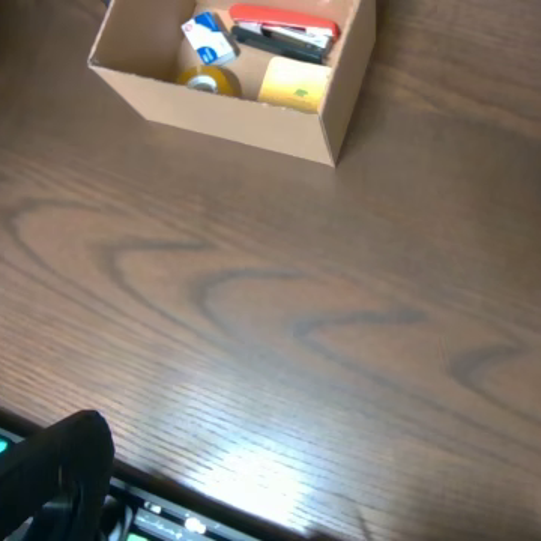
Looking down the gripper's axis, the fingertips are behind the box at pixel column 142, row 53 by 15.4 inches.
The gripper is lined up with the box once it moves 6.8 inches to the left and 2.6 inches up.
